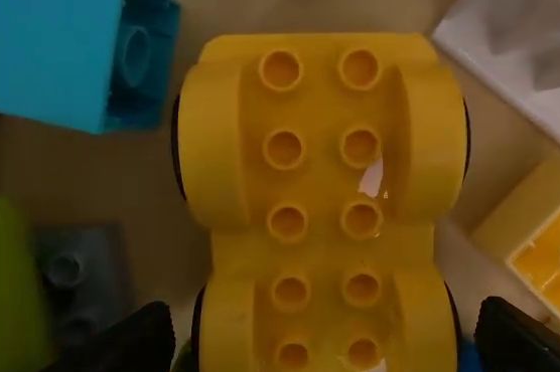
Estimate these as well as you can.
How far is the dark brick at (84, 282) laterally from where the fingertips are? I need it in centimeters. Left: 6.2cm.
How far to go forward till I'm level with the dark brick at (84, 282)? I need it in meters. About 0.008m.
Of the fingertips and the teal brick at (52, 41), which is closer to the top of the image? The teal brick at (52, 41).
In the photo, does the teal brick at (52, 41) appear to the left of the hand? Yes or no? Yes.
